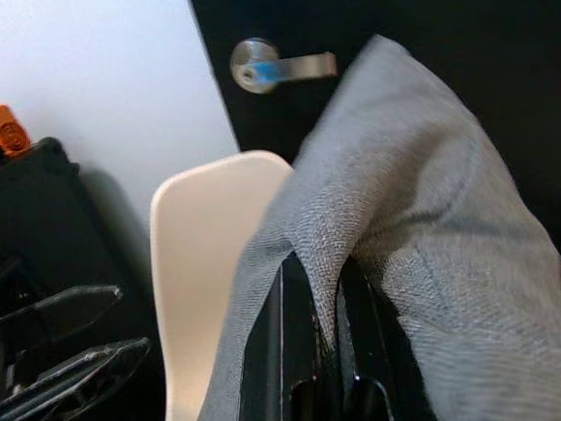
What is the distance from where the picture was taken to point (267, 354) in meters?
0.074

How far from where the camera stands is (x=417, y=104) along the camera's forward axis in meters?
0.142

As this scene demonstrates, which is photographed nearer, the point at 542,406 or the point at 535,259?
the point at 542,406

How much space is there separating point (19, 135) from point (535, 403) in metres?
0.957

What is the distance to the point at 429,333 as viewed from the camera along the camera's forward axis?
0.264 ft

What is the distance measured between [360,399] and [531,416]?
29mm

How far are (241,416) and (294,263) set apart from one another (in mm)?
34

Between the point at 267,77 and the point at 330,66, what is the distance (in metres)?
0.086

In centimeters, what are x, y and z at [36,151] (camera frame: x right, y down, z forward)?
(-50.1, -12.1, 81.2)

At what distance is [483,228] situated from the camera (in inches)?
4.43

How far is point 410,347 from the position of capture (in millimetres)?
72

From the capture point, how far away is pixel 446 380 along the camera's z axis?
0.240 ft

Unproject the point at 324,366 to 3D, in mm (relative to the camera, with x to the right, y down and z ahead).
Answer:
(8, 29, 73)

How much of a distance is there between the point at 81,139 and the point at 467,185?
2.749 feet

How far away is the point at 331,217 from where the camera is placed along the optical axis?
97mm

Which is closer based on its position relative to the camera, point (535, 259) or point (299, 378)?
point (299, 378)

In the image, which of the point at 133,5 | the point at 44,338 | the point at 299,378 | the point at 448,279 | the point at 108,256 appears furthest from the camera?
the point at 108,256

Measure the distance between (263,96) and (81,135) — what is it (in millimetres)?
453

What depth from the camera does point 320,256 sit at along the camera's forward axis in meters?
0.090

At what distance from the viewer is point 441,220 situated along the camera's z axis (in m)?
0.111

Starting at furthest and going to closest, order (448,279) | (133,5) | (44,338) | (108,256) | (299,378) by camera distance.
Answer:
(108,256) > (133,5) > (44,338) > (448,279) > (299,378)

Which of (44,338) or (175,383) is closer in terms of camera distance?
(44,338)

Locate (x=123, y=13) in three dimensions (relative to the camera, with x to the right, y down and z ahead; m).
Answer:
(-0.250, -0.314, 0.629)
